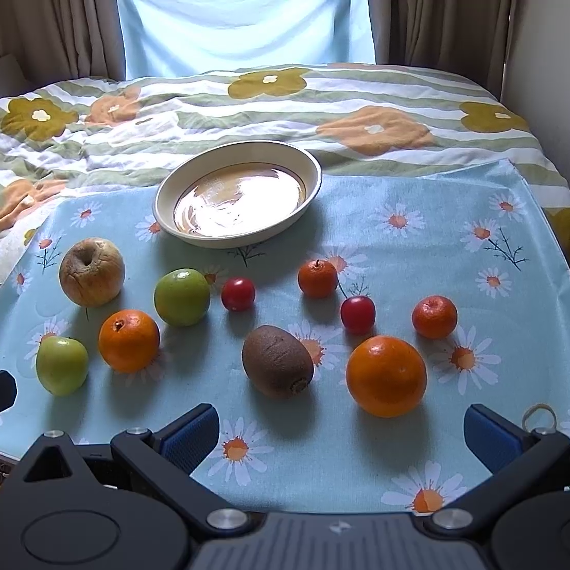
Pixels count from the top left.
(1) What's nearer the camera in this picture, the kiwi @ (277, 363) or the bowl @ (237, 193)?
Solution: That's the kiwi.
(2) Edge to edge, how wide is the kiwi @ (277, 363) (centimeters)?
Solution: It measures about 4.9 cm.
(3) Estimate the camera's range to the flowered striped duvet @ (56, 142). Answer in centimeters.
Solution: Roughly 93.1 cm from the viewpoint.
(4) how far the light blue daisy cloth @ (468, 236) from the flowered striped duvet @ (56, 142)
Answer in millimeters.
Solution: About 1301 mm, straight-line.
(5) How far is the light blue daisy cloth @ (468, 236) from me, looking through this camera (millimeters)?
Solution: 416 mm or so.
